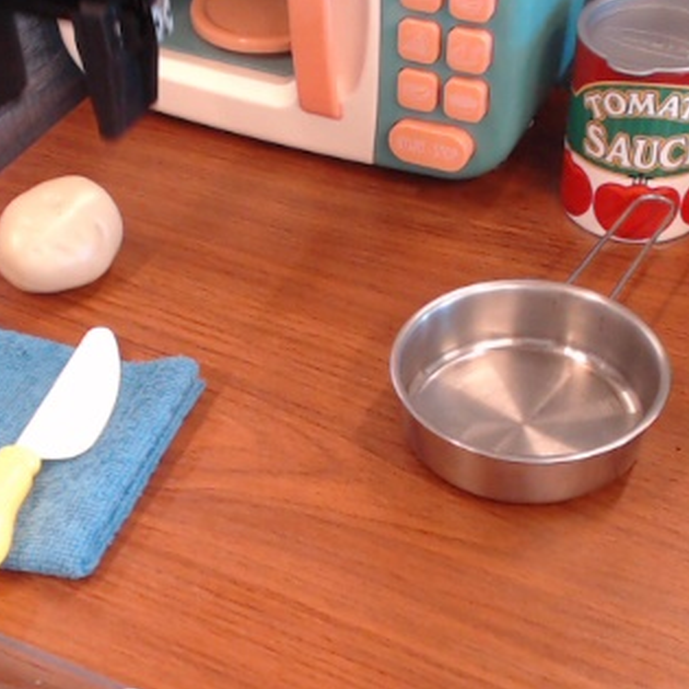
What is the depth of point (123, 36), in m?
0.433
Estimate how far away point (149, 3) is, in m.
0.428
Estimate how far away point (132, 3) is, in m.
0.430
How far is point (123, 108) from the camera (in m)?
0.450
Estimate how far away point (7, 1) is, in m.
0.450
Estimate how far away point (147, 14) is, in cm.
42.7
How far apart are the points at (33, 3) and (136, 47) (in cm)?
3.9
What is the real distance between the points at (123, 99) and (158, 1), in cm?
3.5
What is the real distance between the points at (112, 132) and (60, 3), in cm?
4.5
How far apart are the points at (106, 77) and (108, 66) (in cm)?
0.5
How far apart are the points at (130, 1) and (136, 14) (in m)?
0.006
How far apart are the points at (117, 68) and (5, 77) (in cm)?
7.0
